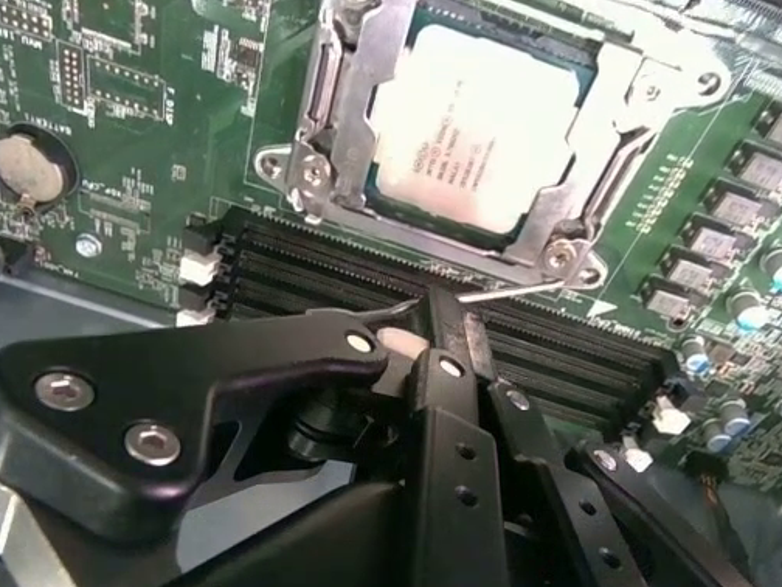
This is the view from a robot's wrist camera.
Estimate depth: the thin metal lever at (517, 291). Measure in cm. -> 18.4 centimetres
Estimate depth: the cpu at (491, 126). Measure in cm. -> 14.7 centimetres
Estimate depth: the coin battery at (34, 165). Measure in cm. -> 17.1 centimetres
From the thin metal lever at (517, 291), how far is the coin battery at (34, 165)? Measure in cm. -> 14.3 centimetres
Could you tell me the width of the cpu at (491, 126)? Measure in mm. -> 46 millimetres
